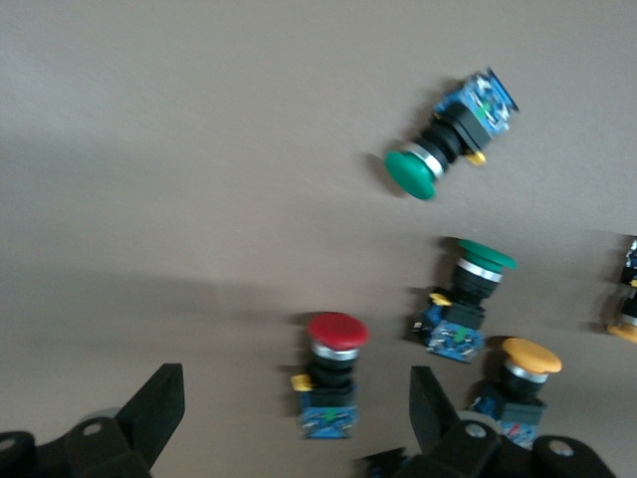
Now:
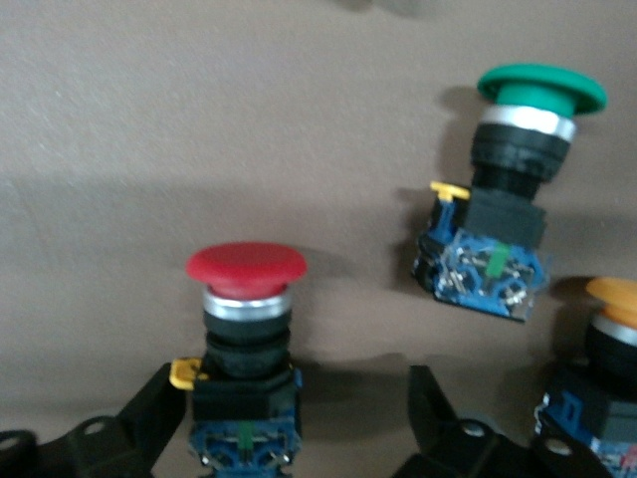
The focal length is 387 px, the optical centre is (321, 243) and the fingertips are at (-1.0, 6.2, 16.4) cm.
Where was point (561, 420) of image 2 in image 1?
[484, 410]
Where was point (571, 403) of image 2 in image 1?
[490, 402]
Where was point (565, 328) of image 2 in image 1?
[491, 361]
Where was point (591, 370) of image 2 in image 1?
[501, 386]
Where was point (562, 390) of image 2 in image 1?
[486, 396]
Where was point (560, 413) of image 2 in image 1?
[484, 407]
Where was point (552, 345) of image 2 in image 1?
[483, 371]
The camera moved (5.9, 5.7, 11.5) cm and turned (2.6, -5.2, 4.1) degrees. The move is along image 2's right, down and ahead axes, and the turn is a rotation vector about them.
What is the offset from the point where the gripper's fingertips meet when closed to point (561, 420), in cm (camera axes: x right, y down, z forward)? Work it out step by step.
In image 1: (484, 410)
Lens distortion: small, but the parallax is too slight for a reliable depth
Depth ~ 15.1 cm
Right of the camera ~ 9.5 cm
Down from the camera ~ 7.0 cm
From the fingertips = (right, down, depth) - fingertips = (9.5, 7.0, 15.1) - (-1.0, 6.2, 16.4) = (10.5, 0.8, -1.3) cm
Between the fingers? no
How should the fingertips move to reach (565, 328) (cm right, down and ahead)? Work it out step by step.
In image 1: (491, 361)
Lens distortion: small
With the camera's turn undone = (491, 361) rotated by (-2.6, 5.2, -4.1) degrees = (547, 372)
Disparity in y = 372 - 328 = 44 px
Pixels from centre = 372 - 243 = 129 px
Depth = (focal length * move down - pixels from centre * move ahead) / disparity = (387 * 5.7 - 129 * 11.5) / 44 = (2205.9 - 1483.5) / 44 = 722.4 / 44 = 16.4 cm
Right of the camera = (x - centre x) * depth / focal length = (565 - 321) * 16.4 / 387 = 10.3 cm
Down from the camera = (y - centre y) * depth / focal length = (328 - 243) * 16.4 / 387 = 3.6 cm
From the fingertips = (right, down, depth) - fingertips = (10.3, 3.6, 16.4) - (-1.0, 6.2, 16.4) = (11.3, -2.6, 0.0) cm
Between the fingers? no
